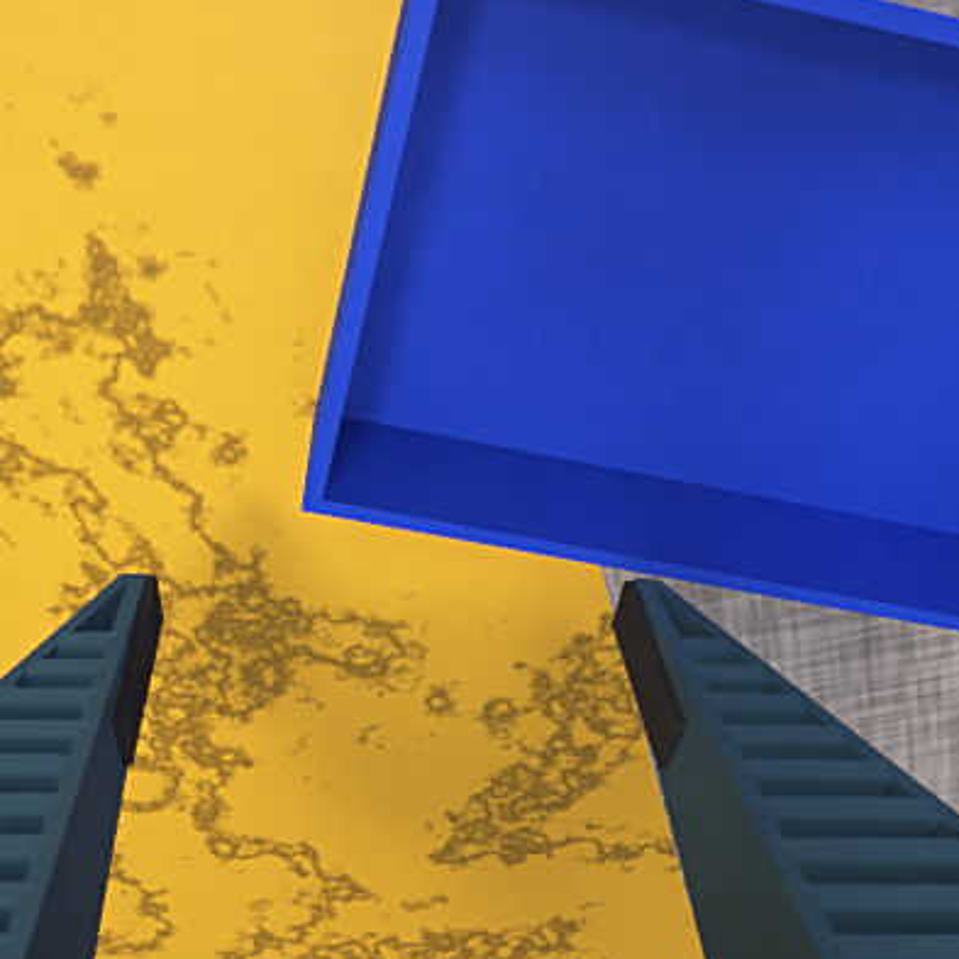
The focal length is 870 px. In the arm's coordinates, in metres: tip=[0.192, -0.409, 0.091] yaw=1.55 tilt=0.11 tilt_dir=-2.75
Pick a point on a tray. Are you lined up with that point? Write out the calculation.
Tray: pixel (740, 286)
Where the gripper would land: (388, 429)
Gap right in the image ≈ 0.062 m
Gap up in the image ≈ 0.035 m
Image right, in the arm's axes = (cos(yaw), sin(yaw)) = (cos(1.55), sin(1.55)) = (0.021, 1.000)
Image up, in the arm's axes = (-sin(yaw), cos(yaw)) = (-1.000, 0.021)
Move = gap right × image right + gap up × image up = 0.062 × (0.021, 1.000) + 0.035 × (-1.000, 0.021) = (-0.034, 0.063) m
Target = tip + move = (0.192, -0.409) + (-0.034, 0.063) = (0.158, -0.346) m
Length of the move = √((-0.034)² + 0.063²) = 0.072 m
Lined up (within 0.02 m)? 0.072 ≥ 0.02, so no
